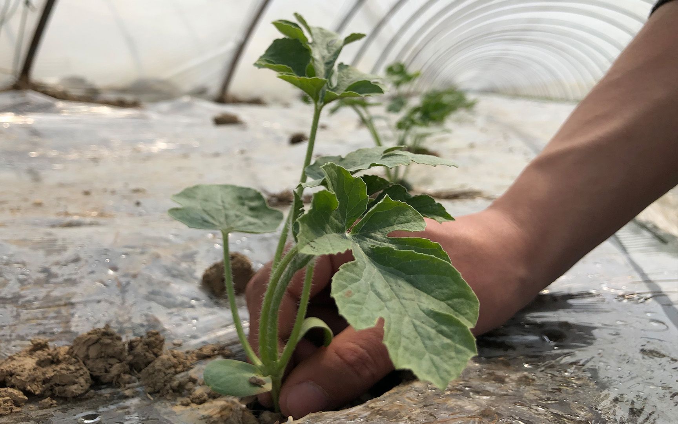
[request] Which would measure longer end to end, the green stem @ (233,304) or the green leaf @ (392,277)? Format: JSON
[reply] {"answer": "green leaf"}
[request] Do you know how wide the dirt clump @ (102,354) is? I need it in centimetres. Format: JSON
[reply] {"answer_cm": 2.7}
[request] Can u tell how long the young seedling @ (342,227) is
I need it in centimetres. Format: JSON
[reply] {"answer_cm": 15.7}
